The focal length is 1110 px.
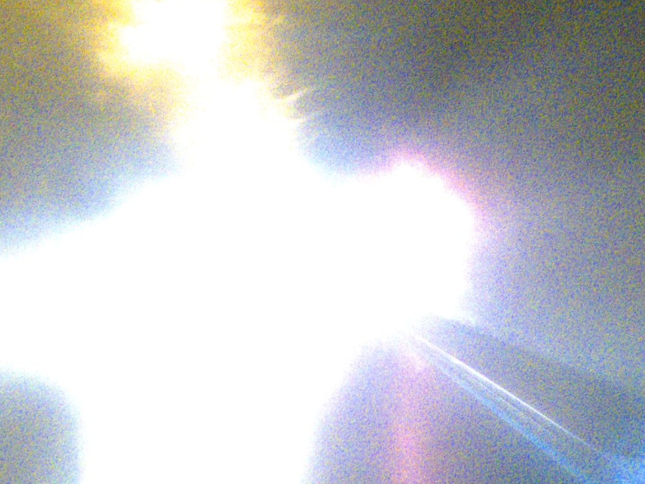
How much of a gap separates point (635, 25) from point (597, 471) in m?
5.63

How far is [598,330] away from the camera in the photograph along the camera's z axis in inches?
550

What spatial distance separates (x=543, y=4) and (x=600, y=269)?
3.44 m

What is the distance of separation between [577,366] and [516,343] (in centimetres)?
407

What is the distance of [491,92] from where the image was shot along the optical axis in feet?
65.7

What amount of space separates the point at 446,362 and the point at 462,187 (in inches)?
400

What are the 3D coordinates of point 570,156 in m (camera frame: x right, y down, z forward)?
(3.57, -1.16, 15.91)

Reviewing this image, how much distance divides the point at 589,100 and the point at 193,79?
385 inches

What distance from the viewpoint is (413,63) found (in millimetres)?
20674

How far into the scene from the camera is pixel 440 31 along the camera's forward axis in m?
18.1

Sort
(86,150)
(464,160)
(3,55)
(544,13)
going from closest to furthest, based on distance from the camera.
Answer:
(544,13) < (3,55) < (464,160) < (86,150)

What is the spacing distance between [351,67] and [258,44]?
287cm

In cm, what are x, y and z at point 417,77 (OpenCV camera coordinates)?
(190, -315, 2223)

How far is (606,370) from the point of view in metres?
13.6

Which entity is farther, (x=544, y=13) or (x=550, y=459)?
(x=544, y=13)

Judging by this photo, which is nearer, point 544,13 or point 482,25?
point 544,13

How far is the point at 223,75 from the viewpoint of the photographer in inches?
862

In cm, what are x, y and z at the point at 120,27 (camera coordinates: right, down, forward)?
(-337, -341, 1863)

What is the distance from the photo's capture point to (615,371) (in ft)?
42.9

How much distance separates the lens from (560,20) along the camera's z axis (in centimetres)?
1454

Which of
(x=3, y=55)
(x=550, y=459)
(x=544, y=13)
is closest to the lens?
(x=550, y=459)

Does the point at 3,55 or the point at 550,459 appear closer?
the point at 550,459

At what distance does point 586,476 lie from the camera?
27.4ft
